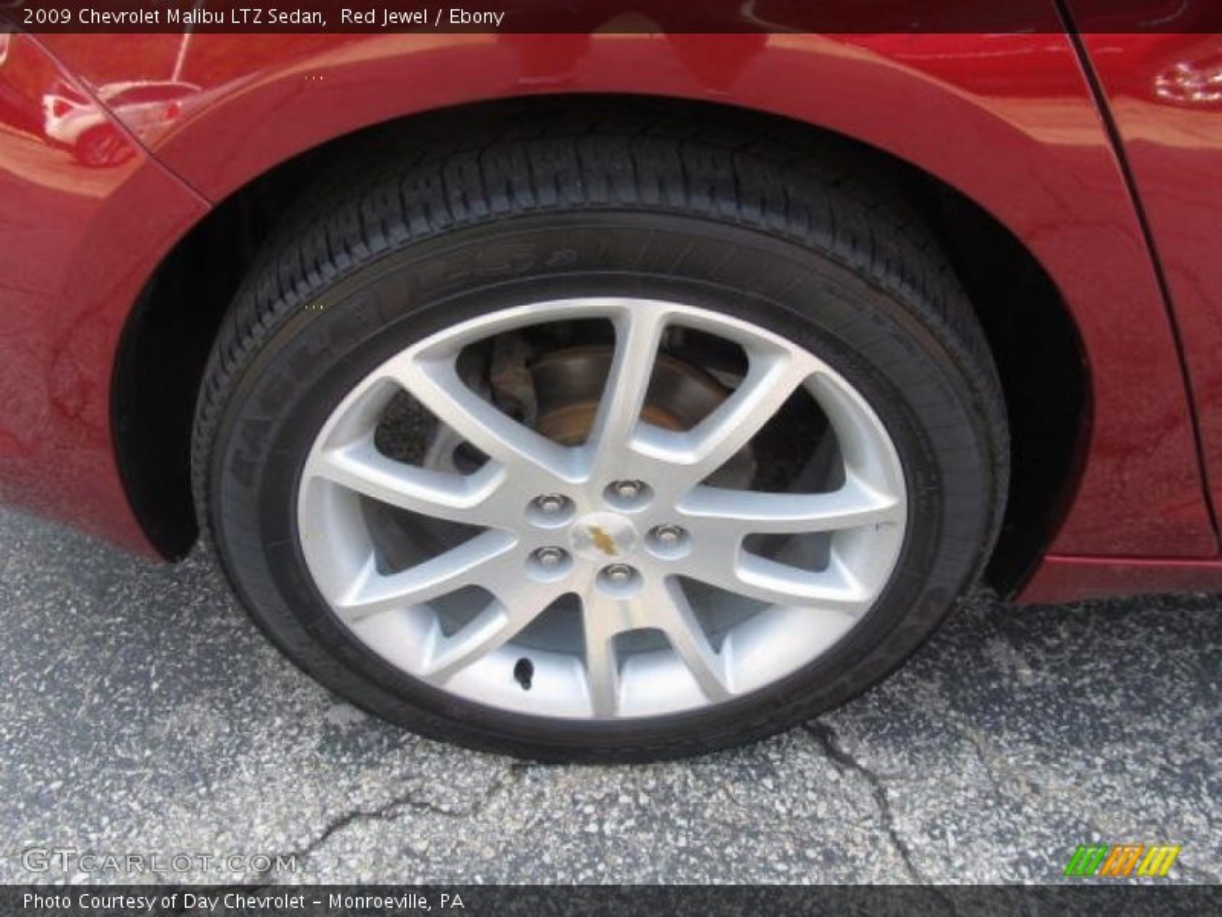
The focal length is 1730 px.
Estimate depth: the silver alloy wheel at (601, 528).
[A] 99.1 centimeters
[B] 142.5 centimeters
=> B
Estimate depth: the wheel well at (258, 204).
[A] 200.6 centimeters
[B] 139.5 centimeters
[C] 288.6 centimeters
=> B
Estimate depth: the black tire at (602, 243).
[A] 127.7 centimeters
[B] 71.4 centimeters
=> A
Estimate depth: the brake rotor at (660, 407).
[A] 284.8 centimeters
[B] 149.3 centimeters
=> B
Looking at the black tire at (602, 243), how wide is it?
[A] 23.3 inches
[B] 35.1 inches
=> A
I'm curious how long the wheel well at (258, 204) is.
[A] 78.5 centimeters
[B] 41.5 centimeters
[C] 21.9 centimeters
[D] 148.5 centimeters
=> A
